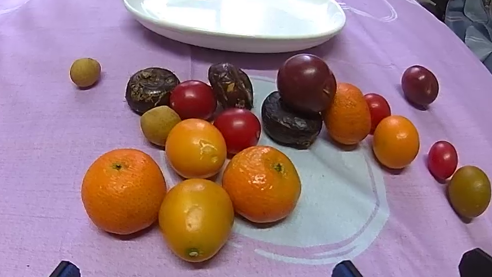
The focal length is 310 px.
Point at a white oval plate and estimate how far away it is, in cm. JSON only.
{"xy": [233, 8], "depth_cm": 33.2}
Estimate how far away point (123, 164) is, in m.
0.15
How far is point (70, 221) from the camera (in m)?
0.17
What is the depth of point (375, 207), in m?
0.18
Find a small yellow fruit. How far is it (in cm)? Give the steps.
Position in the image: (158, 120)
Opposite edges: (147, 139), (168, 106)
Apparent size = sqrt((168 - 147)^2 + (139 - 106)^2) = 39 px
Actual size ≈ 2.5 cm
Depth = focal length * actual size / apparent size = 310 * 2.5 / 39 = 19.9 cm
